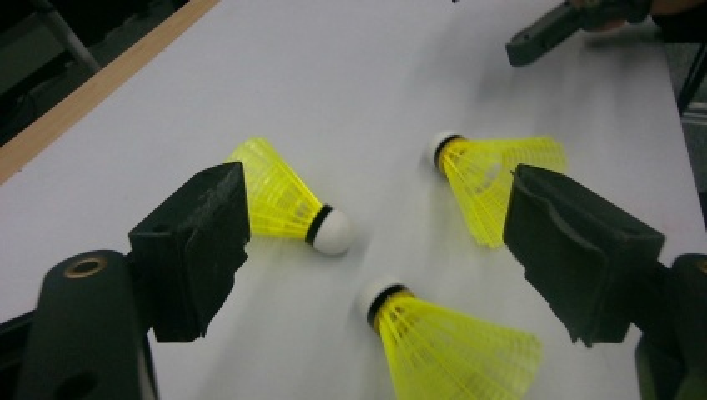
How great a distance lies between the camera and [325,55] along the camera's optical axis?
0.369 meters

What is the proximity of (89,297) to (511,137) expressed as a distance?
0.863ft

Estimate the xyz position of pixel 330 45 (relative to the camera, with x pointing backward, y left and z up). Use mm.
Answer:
(-380, 24, 163)

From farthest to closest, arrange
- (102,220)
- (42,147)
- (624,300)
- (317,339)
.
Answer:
(42,147) → (102,220) → (317,339) → (624,300)

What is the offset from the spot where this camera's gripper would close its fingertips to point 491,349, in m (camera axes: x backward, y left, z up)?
(-0.055, -0.054, -0.067)

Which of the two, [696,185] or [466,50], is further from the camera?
[466,50]

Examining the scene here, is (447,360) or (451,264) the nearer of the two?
(447,360)

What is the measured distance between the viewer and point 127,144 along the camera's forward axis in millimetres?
321

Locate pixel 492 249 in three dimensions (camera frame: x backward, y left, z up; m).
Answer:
(-0.209, -0.081, -0.028)

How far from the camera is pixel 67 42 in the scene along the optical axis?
142.4cm

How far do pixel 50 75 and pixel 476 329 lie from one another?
1.915m

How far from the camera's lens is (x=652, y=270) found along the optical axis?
0.069 metres

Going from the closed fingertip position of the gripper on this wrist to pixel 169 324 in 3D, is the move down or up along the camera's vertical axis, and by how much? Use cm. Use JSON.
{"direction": "down", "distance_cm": 2.4}

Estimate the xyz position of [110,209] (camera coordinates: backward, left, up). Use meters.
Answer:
(-0.273, 0.184, -0.007)

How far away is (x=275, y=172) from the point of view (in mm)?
209

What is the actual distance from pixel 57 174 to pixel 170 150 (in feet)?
0.330

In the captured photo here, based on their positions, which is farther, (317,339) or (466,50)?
(466,50)

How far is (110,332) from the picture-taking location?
0.055 meters

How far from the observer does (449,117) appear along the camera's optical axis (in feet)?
0.933

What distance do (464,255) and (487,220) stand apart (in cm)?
2.6

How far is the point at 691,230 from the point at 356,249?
0.187 metres

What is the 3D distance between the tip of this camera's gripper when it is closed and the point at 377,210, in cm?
12.6

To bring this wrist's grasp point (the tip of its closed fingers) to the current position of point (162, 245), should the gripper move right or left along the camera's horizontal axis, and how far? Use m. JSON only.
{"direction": "left", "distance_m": 0.047}

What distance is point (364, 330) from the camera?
190 millimetres

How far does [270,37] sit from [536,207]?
397mm

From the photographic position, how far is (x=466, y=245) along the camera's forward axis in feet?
0.700

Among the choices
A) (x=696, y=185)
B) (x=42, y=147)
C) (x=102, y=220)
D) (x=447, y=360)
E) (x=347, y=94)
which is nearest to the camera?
(x=447, y=360)
